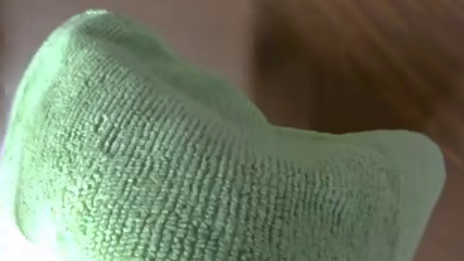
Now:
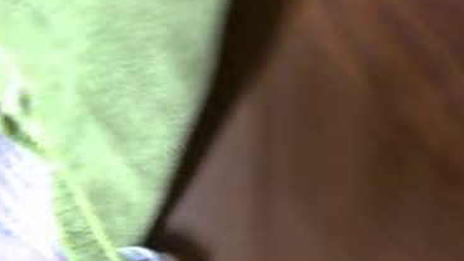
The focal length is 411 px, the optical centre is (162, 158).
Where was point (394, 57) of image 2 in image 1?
[382, 72]
